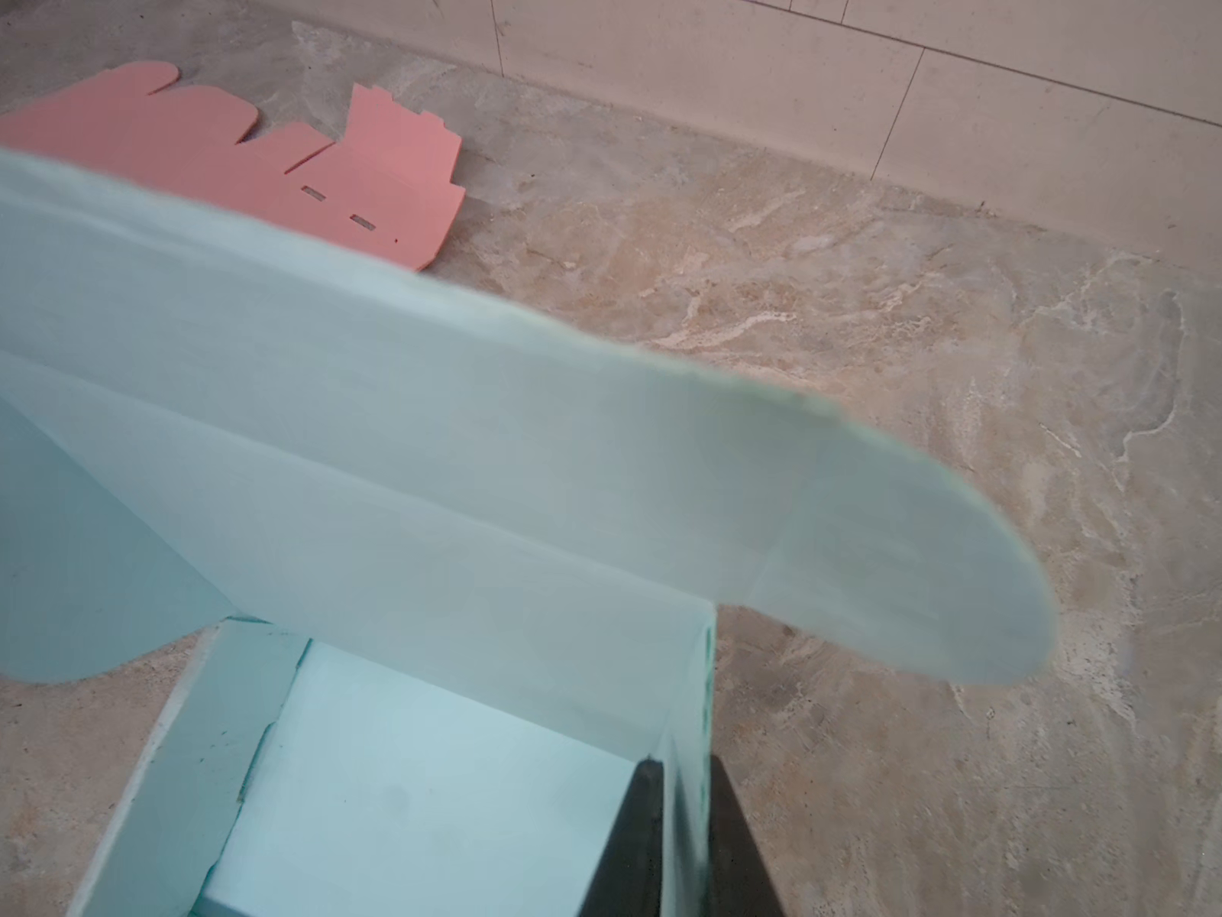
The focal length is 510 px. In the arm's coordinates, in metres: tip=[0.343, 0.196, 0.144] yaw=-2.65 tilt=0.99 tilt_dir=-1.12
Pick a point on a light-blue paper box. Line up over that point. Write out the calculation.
Light-blue paper box: pixel (391, 756)
Where the gripper would land: (644, 803)
Gap right in the picture ~ -0.097 m
Gap up in the picture ~ 0.014 m
Picture right, in the arm's axes = (cos(yaw), sin(yaw)) = (cos(-2.65), sin(-2.65)) = (-0.882, -0.472)
Picture up, in the arm's axes = (-sin(yaw), cos(yaw)) = (0.472, -0.882)
Move = gap right * picture right + gap up * picture up = -0.097 * (-0.882, -0.472) + 0.014 * (0.472, -0.882) = (0.092, 0.033) m
New position = tip + move = (0.343, 0.196) + (0.092, 0.033) = (0.435, 0.229) m
Distance to move = sqrt(0.092**2 + 0.033**2) = 0.098 m
Lined up before moving (within 0.02 m)? 0.098 >= 0.02, so no
